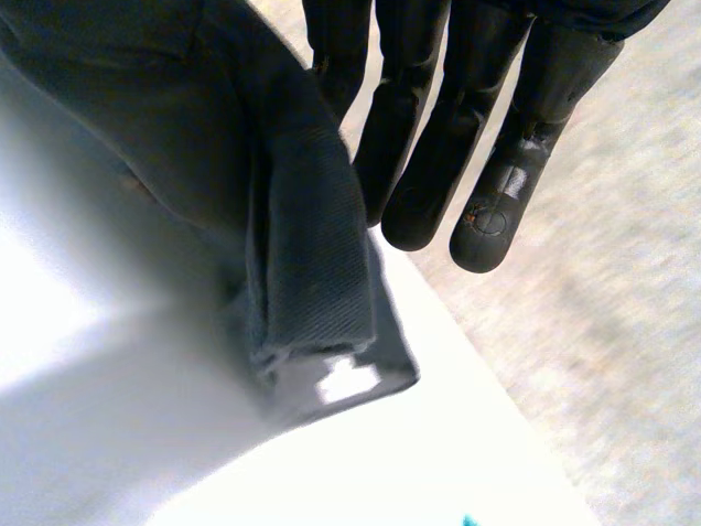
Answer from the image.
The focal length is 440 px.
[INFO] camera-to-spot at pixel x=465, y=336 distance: 62 cm
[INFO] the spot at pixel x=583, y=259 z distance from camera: 55 cm
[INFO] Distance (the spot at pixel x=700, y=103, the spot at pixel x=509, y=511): 48 cm
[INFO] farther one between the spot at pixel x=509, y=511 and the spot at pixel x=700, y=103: the spot at pixel x=700, y=103
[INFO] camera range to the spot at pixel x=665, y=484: 54 cm
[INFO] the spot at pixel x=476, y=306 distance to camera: 61 cm
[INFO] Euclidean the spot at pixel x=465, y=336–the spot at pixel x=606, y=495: 27 cm
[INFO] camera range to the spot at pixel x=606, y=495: 57 cm
